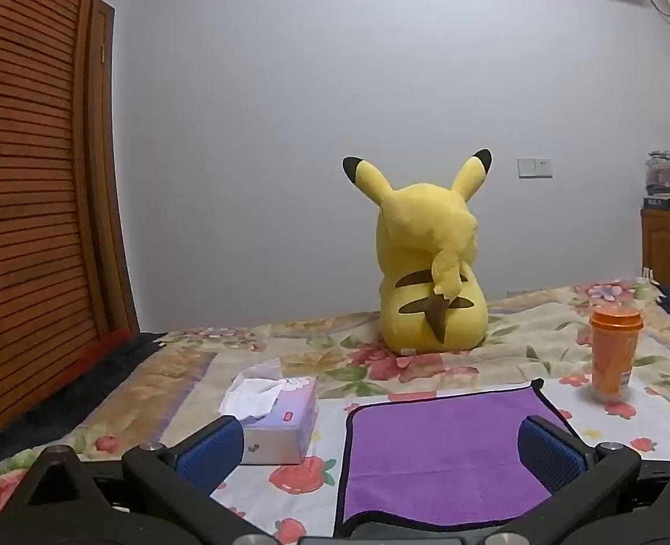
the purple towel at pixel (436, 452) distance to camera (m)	0.47
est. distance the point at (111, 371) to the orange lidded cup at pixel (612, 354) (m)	0.92
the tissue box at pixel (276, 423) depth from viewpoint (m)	0.48
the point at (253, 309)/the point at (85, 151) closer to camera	point at (85, 151)
